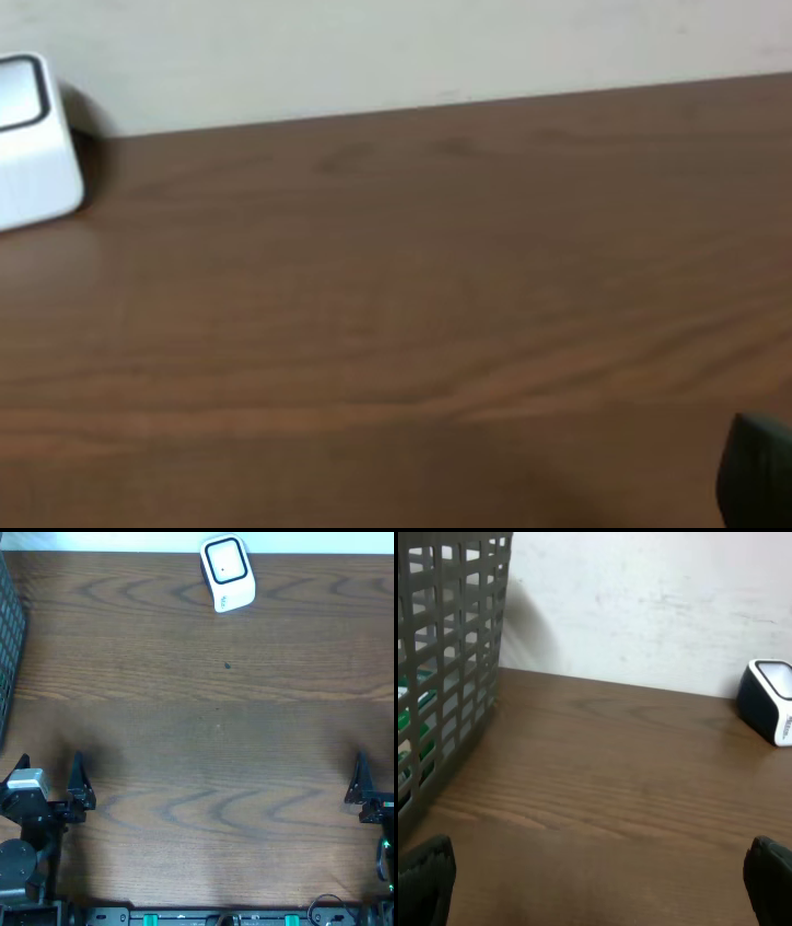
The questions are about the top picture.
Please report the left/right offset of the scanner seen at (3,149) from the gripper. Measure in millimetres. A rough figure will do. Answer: Left 217 millimeters
